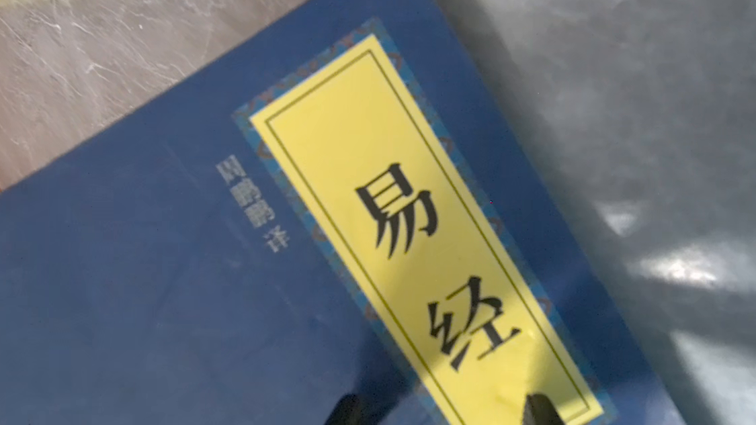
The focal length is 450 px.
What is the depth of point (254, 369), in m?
0.092
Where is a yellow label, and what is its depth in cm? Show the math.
Position in the image: (347, 134)
Edge pixels: (367, 298), (488, 223)
Size in pixels = sqrt((488 - 367)**2 + (298 - 223)**2) = 142 px
Real size ~ 2.9 cm
Distance = focal length * real size / size in pixels = 450 * 2.9 / 142 = 9.2 cm
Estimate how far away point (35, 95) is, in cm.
31.8
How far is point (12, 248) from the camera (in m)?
0.089
